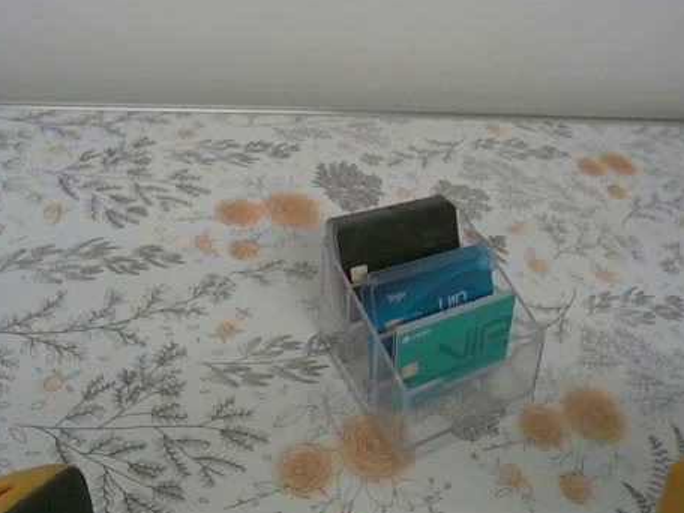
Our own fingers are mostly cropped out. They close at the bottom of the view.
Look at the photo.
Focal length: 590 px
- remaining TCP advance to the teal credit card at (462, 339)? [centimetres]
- 22.2 centimetres from the fingertips.
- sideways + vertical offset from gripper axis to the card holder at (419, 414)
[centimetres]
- To center the card holder at (419, 414) on the tool axis, the gripper moves 2.8 centimetres to the right and 14.0 centimetres down.
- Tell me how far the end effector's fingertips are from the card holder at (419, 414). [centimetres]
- The card holder at (419, 414) is 24.0 centimetres away.
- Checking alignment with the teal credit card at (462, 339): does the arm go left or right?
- right
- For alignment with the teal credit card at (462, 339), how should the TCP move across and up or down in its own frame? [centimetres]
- Move the gripper 5.4 centimetres to the right and 10.9 centimetres down.
